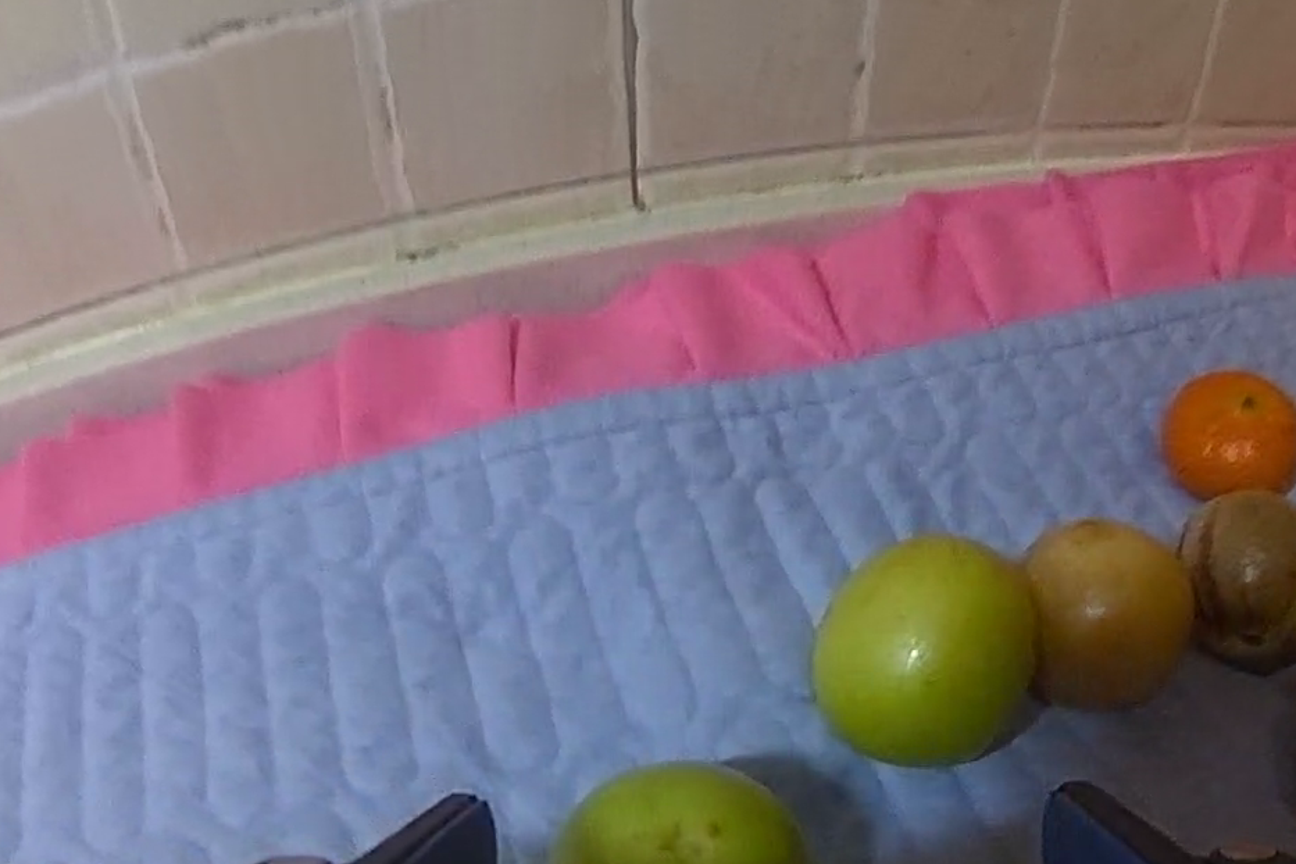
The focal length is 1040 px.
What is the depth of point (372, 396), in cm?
26.4
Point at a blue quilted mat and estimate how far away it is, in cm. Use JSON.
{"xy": [206, 638], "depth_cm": 21.8}
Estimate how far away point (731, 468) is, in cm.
26.3
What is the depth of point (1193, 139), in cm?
37.0
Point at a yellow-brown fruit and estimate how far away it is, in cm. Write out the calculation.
Pixel: (1109, 611)
Endpoints: (1102, 518), (1122, 709)
Span in pixels = √((1122 − 1102)² + (709 − 518)²) = 192 px
Real span ≈ 4.2 cm
Distance from the camera = focal length × real span / span in pixels = 1040 × 4.2 / 192 = 22.8 cm
